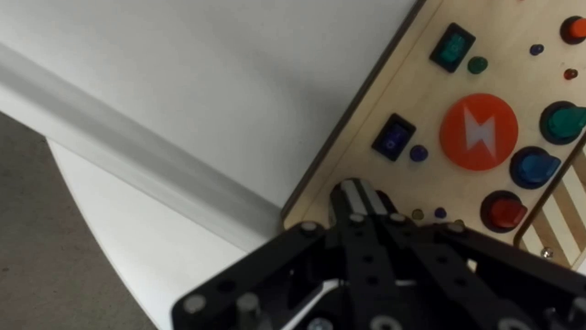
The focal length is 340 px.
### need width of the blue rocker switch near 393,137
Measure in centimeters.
1.5 centimeters

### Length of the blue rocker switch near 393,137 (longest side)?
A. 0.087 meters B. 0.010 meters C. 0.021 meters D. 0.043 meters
C

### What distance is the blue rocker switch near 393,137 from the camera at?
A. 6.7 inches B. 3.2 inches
A

